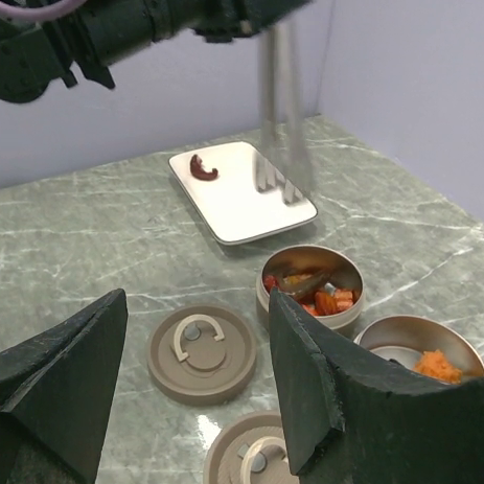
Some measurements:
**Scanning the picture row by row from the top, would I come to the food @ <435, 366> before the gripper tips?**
No

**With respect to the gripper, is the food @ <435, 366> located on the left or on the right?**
Right

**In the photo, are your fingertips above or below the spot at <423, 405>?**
Above

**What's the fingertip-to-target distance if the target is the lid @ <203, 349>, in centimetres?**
Roughly 29.0 cm

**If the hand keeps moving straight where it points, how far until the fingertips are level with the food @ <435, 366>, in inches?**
Roughly 3.0 in

